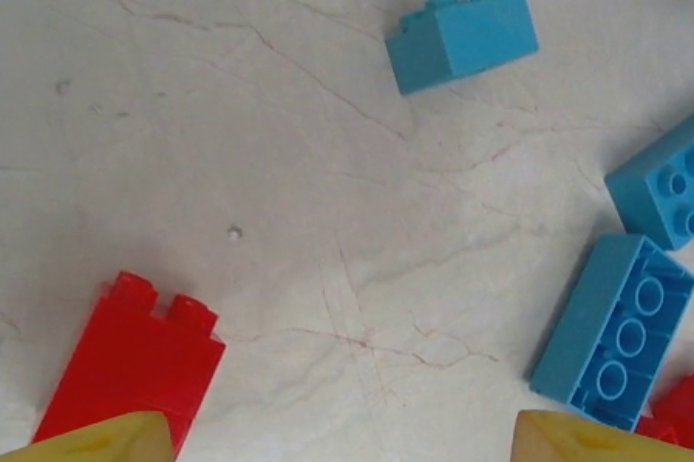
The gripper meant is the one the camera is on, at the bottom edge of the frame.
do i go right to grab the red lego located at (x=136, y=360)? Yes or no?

No.

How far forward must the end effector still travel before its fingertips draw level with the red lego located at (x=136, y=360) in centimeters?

Estimated 4.1 centimeters.

